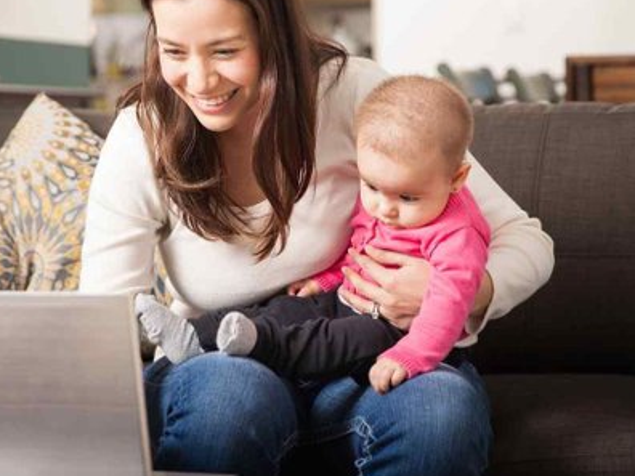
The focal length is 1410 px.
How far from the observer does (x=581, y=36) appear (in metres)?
7.54

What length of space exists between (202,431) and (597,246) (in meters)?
0.90

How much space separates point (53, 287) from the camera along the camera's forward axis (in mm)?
2287

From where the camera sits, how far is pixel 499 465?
1891mm

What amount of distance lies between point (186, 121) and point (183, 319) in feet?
0.85

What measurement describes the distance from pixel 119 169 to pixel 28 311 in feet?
2.00

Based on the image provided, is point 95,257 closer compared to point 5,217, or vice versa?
point 95,257

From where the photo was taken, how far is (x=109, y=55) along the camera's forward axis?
8.87 meters

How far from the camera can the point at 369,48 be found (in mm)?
9435

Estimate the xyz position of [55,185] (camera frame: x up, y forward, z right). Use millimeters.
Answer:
(88, 2341, -436)

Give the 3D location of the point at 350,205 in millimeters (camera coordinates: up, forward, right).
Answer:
(44, 1932, 45)

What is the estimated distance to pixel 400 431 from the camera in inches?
65.0

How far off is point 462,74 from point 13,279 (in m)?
3.48

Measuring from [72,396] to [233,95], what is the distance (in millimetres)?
561

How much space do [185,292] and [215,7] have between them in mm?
427

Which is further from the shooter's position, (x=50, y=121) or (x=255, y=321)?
(x=50, y=121)

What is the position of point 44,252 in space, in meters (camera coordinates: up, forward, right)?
(-0.02, 2.30, -0.45)

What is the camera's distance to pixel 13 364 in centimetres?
129

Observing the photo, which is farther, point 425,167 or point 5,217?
point 5,217

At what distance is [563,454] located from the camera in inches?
74.5

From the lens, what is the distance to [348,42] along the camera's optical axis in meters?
9.16
